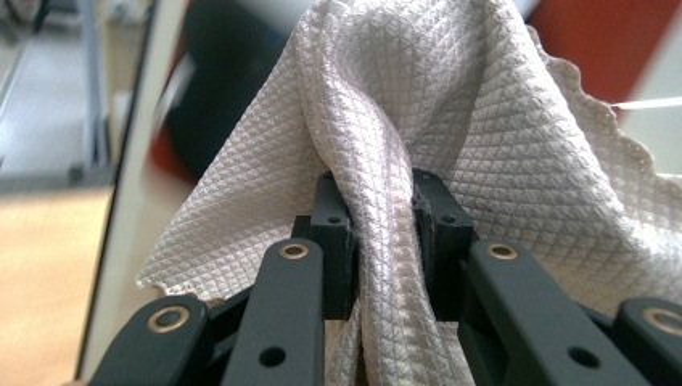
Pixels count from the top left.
**How far into the scene is the surface at column 523, row 100, counting from the camera?**
91 mm.

**How much is the distance from the surface at column 319, row 155 to the surface at column 428, row 20?**
46 mm.

**Compute the depth of the surface at column 451, row 29 in camera coordinates.**
91 mm.

**Is the surface at column 428, row 20 at less than 200 mm from the camera? Answer yes or no.**
Yes.

**Work out how far the surface at column 319, row 155 is from the camera's viewpoint.**
103 mm.

**Need to know if the surface at column 296, row 301 is further from the camera than the surface at column 362, row 26. Answer yes or no.**
No.

**Can you tell how far the surface at column 430, row 200 is from the camera?**
87 mm.

